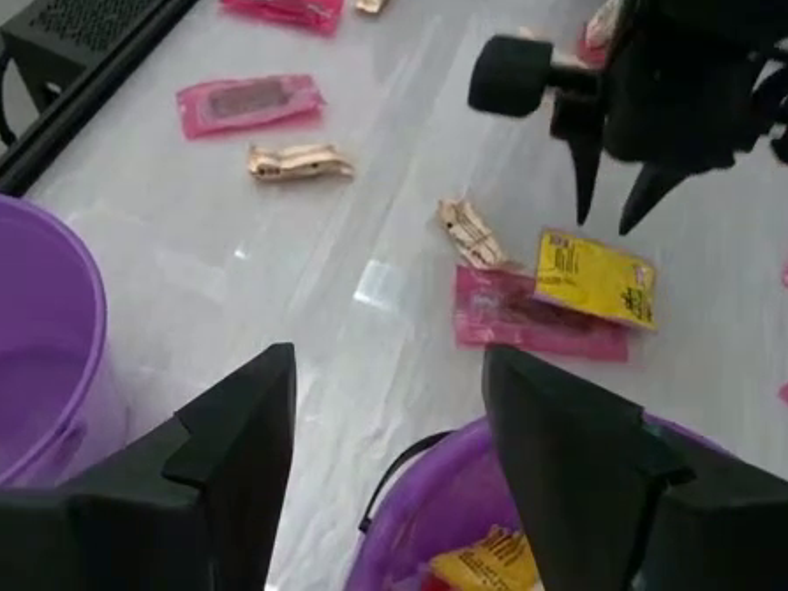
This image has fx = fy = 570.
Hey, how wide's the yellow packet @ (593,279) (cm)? The yellow packet @ (593,279): about 7.7 cm.
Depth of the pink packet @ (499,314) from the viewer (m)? Roughly 0.367 m from the viewpoint.
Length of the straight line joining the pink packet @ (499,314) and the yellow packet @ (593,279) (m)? That's roughly 0.069 m.
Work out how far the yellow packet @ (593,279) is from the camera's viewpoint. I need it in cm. 37.5 cm, roughly.
